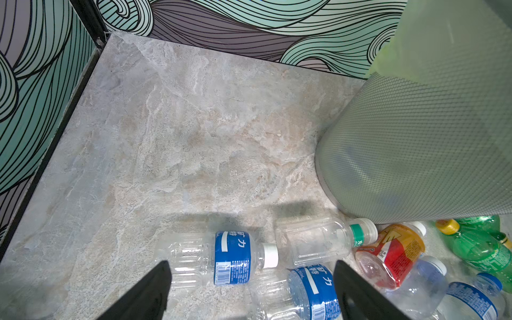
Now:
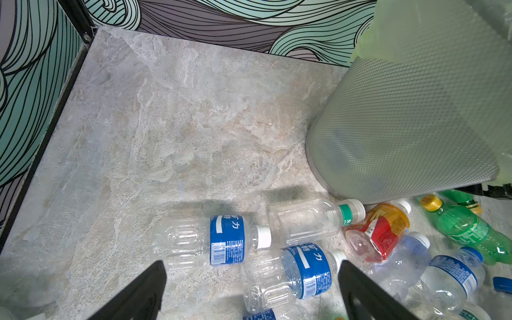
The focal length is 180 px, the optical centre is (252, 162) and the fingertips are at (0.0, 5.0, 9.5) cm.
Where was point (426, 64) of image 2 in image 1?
[457, 87]
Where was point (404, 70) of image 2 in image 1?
[431, 92]
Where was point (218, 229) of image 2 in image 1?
[224, 247]
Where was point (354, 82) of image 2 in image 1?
[371, 99]
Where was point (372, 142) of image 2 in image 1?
[387, 163]
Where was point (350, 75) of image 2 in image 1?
[366, 91]
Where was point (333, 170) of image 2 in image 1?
[344, 187]
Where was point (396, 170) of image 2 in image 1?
[414, 193]
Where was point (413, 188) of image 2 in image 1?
[431, 212]
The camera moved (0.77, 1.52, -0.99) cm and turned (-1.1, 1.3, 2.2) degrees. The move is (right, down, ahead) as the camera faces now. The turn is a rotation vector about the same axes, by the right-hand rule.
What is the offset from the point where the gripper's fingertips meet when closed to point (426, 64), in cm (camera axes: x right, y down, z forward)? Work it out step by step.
Match in image 1: (457, 87)
Lens distortion: small
With the camera's turn undone = (457, 87) rotated by (1.1, -1.3, -2.2) degrees = (447, 77)
Parallax in x = 447 − 426 = 21 px
Pixels from centre = 447 − 252 = 195 px
Depth = (focal length × move right − pixels from centre × move ahead) / parallax = (180 × 0.77 − 195 × (-0.99)) / 21 = (138.6 − (-193.05)) / 21 = 331.65 / 21 = 15.8 cm
Right of the camera ≈ 15.3 cm
Down from the camera ≈ -8.2 cm
From the fingertips = (right, down, depth) − fingertips = (15.3, -8.2, 15.8) − (0.0, 5.0, 9.5) = (15.3, -13.2, 6.3) cm
Is that point where the fingertips would close? no
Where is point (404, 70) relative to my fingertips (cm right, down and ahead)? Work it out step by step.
Match in image 1: (431, 92)
Lens distortion: small
With the camera's turn undone = (431, 92) rotated by (1.1, -1.3, -2.2) degrees = (422, 83)
Parallax in x = 422 − 404 = 18 px
Pixels from centre = 422 − 252 = 170 px
Depth = (focal length × move right − pixels from centre × move ahead) / parallax = (180 × 0.77 − 170 × (-0.99)) / 18 = (138.6 − (-168.3)) / 18 = 306.9 / 18 = 17.0 cm
Right of the camera ≈ 14.4 cm
Down from the camera ≈ -8.2 cm
From the fingertips = (right, down, depth) − fingertips = (14.4, -8.2, 17.0) − (0.0, 5.0, 9.5) = (14.4, -13.2, 7.5) cm
Is that point where the fingertips would close? no
